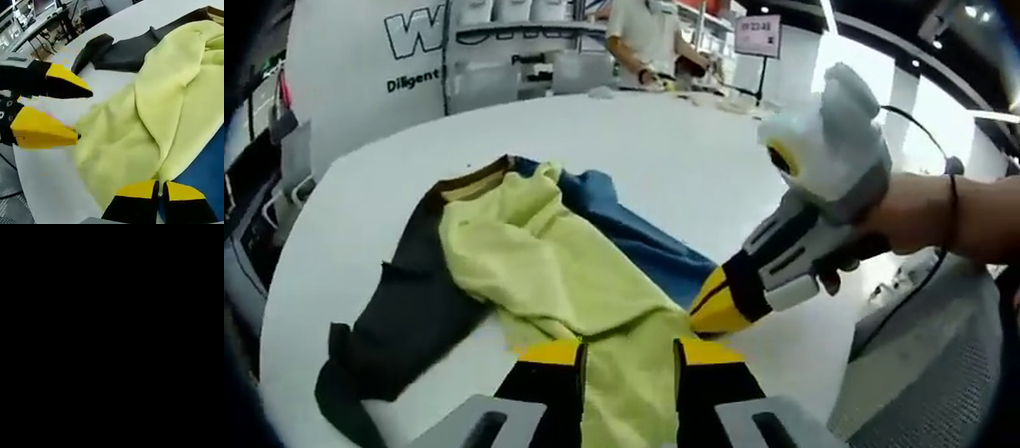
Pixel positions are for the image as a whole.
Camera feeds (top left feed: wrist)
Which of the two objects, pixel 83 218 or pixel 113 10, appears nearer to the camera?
pixel 83 218

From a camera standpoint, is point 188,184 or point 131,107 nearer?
point 188,184

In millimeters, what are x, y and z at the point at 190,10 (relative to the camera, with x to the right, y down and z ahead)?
(197, -288, 340)

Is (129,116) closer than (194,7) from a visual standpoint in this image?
Yes

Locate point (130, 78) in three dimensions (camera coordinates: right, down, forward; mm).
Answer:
(27, -51, 238)

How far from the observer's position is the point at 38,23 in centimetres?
51.2

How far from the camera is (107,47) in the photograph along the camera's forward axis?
0.32 meters

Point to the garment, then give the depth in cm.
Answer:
[209,101], 14.7 cm

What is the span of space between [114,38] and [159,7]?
8.74 inches

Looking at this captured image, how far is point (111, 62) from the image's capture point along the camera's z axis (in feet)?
0.91

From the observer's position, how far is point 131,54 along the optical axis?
0.880 ft

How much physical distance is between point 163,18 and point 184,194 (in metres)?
0.41

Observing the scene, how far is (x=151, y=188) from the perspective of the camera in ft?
0.28

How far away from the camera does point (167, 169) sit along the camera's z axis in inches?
4.78

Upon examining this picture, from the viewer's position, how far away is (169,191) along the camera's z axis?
0.08m

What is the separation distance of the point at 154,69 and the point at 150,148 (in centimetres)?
9.2

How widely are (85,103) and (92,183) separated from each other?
126 mm

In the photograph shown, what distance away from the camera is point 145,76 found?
17.5 centimetres
